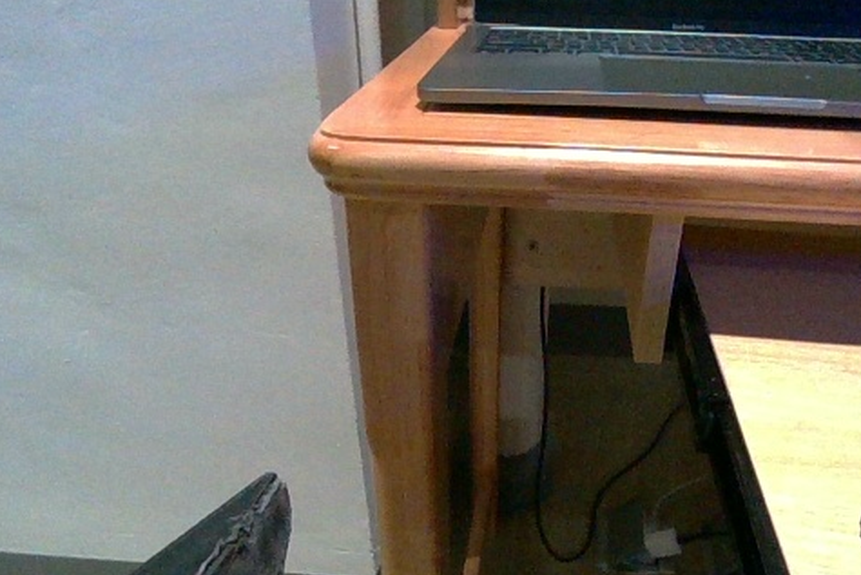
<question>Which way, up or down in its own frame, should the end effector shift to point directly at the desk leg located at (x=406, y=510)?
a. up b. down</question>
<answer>b</answer>
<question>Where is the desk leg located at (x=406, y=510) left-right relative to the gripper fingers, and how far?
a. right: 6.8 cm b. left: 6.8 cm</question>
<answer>b</answer>
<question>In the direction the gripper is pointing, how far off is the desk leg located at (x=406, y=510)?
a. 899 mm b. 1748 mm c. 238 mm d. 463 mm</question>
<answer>c</answer>
